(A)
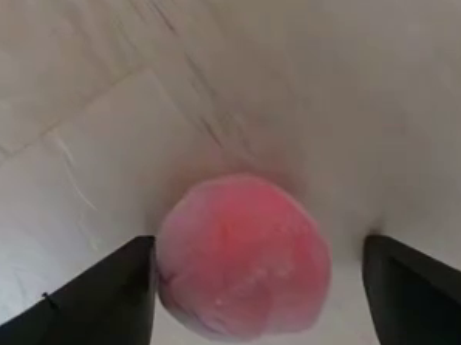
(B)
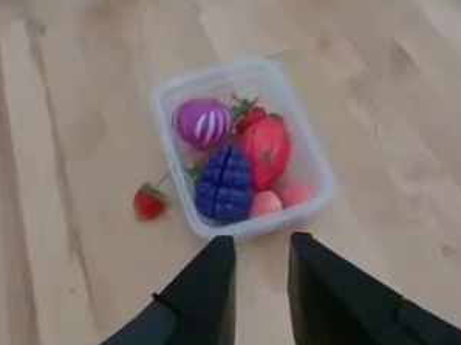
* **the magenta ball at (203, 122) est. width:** 5.2cm
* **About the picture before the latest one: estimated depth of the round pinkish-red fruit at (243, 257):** 9.2cm
